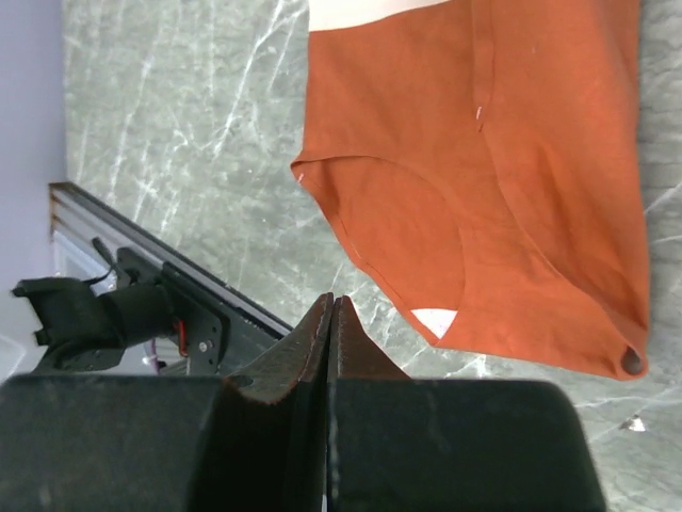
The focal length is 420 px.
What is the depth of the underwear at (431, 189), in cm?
26.1
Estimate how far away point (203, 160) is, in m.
0.399
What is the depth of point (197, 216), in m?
0.421
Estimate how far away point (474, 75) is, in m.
0.240
